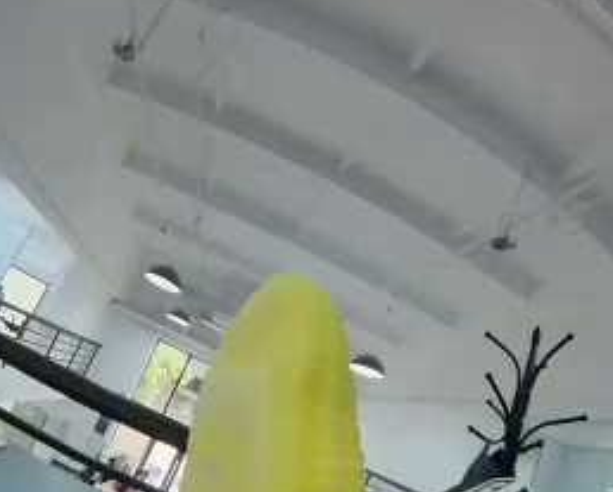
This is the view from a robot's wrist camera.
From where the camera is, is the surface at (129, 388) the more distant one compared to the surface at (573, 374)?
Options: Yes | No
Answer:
Yes
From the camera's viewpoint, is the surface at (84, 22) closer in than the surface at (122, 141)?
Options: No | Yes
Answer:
Yes
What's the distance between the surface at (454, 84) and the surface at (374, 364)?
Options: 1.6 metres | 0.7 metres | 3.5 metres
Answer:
3.5 metres
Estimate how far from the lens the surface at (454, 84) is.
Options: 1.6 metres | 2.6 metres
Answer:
2.6 metres
